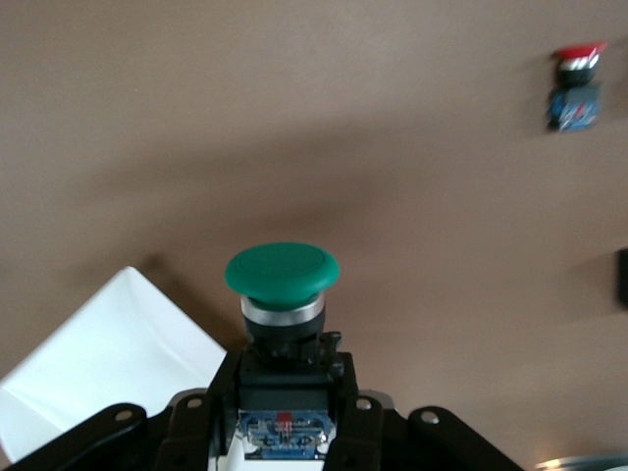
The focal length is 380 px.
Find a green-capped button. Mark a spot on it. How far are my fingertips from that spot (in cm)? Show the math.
Where the fingertips would meet: at (291, 375), depth ≈ 16.4 cm
Green-capped button: at (280, 274), depth ≈ 12.8 cm
Ahead = object depth − fingertip depth = 12.8 − 16.4 = -3.6 cm
Right of the fingertips ≈ -0.1 cm
Down from the fingertips ≈ -4.7 cm
Distance = √(ahead² + right² + down²) = √((-3.6)² + (-0.1)² + (-4.7)²) = 5.9 cm
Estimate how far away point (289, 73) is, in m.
0.396
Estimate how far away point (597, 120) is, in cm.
40.2
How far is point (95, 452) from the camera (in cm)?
9.6
